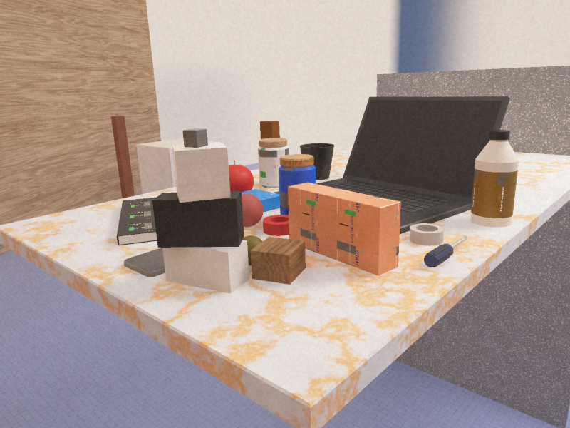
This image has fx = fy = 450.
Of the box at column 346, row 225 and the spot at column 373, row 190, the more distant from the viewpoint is the spot at column 373, row 190.
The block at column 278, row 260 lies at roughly 53.6 centimetres from the camera.
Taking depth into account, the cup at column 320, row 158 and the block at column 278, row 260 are 59.4 centimetres apart.
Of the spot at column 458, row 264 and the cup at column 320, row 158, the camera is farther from the cup at column 320, row 158.
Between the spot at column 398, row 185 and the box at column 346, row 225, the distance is 41.0 centimetres.
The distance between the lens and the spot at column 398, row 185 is 94.8 centimetres.
